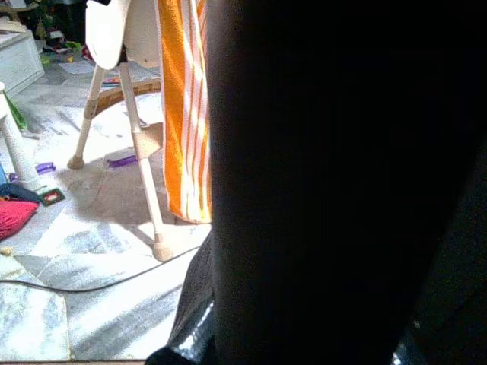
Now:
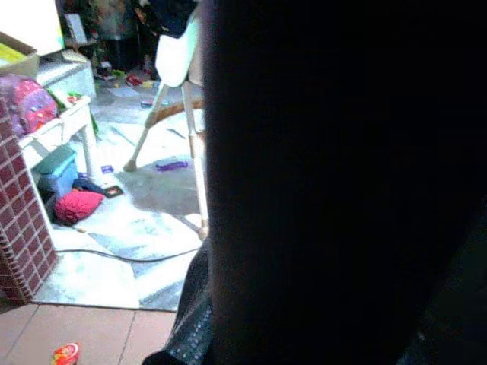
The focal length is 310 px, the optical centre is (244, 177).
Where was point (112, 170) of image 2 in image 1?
[53, 169]
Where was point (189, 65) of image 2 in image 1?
[123, 40]
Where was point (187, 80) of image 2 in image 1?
[124, 60]
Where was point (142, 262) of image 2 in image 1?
[80, 293]
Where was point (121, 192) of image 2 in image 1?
[62, 197]
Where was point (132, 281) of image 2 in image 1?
[64, 321]
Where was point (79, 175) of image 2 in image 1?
[11, 177]
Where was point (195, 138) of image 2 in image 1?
[140, 136]
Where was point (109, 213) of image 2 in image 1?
[45, 226]
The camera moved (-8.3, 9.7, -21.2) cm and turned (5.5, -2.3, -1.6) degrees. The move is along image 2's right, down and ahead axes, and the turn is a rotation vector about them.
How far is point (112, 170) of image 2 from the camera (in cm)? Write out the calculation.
Same point in image 1: (53, 169)
Lens distortion: small
Corrected for the turn = (53, 169) rotated by (-5.5, 2.3, 1.6) degrees = (69, 194)
Parallax in x = 69 - 112 = -43 px
Pixels from centre = 69 - 244 = -175 px
Depth = (focal length · move right - pixels from centre · move ahead) / parallax = (310 · (-8.3) - (-175) · (-21.2)) / (-43) = (-2573 - 3710) / (-43) = -6283 / (-43) = 146.1 cm
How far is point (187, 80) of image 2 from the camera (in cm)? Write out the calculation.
Same point in image 1: (124, 60)
Lens distortion: small
Corrected for the turn = (124, 60) rotated by (-5.5, 2.3, 1.6) degrees = (144, 91)
Parallax in x = 144 - 187 = -43 px
Pixels from centre = 144 - 244 = -100 px
Depth = (focal length · move right - pixels from centre · move ahead) / parallax = (310 · (-8.3) - (-100) · (-21.2)) / (-43) = (-2573 - 2120) / (-43) = -4693 / (-43) = 109.1 cm
